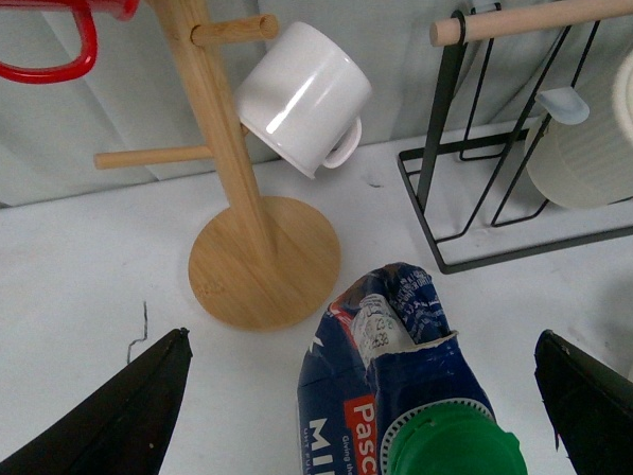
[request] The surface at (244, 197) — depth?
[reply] 26.6 cm
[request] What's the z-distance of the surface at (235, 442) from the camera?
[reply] 28.1 cm
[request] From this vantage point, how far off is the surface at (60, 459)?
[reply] 6.1 cm
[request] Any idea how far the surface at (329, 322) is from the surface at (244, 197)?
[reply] 12.5 cm
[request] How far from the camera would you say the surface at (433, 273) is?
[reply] 34.3 cm
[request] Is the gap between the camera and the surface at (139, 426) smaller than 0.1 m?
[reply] Yes
